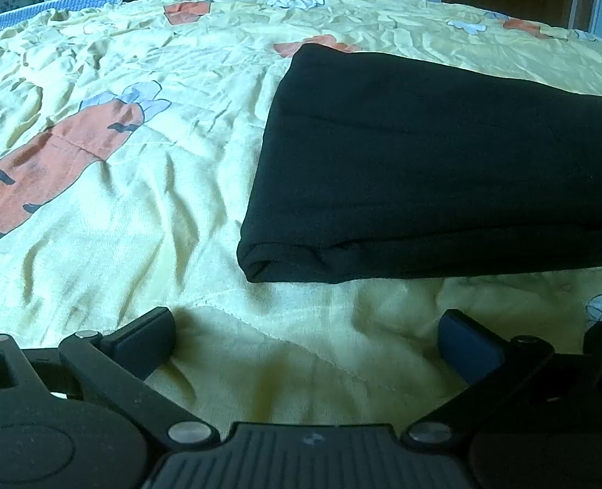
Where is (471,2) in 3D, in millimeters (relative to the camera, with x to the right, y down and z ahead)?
(1023, -1448, 1992)

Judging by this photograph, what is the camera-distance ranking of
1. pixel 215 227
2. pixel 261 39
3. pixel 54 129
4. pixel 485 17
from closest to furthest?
pixel 215 227 → pixel 54 129 → pixel 261 39 → pixel 485 17

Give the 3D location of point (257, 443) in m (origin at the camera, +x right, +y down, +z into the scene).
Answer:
(-0.007, 0.032, 0.060)

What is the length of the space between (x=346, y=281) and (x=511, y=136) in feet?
0.50

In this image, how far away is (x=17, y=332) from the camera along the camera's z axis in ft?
0.46

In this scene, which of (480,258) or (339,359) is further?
(480,258)

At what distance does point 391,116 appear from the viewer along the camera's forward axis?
250 millimetres

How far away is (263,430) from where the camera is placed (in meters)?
0.06

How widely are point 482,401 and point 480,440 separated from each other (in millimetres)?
15

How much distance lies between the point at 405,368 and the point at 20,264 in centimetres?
18.1

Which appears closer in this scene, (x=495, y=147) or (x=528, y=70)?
(x=495, y=147)

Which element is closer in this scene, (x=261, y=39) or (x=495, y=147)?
(x=495, y=147)

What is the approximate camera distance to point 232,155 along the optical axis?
0.779 feet

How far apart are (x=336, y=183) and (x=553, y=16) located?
2.68 metres

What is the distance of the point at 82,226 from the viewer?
0.19m

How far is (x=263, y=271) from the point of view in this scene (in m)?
0.17

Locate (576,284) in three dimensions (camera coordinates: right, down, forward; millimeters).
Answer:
(129, 21, 160)

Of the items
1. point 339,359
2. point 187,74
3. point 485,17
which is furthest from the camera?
point 485,17

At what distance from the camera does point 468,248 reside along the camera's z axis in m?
0.17

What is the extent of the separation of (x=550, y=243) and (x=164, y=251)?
0.18 metres

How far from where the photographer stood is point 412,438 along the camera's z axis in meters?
0.06

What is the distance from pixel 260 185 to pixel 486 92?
0.19 metres

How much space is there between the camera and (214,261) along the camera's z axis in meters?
0.17
